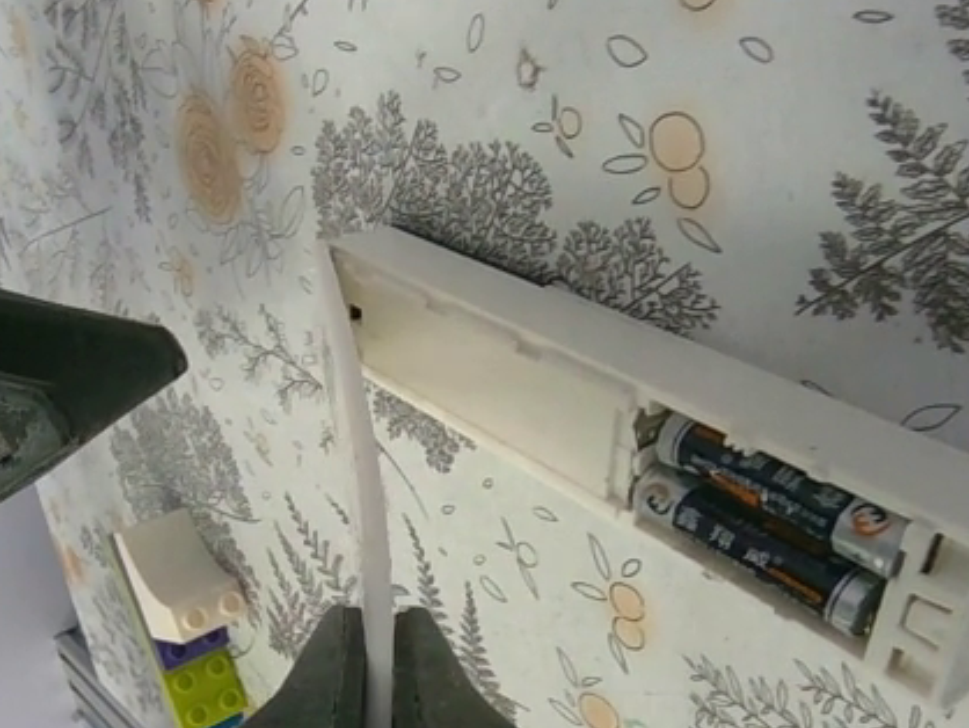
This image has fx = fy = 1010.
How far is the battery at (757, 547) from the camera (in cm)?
16.0
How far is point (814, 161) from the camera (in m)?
0.148
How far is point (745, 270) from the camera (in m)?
0.164
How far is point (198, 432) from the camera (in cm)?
38.9
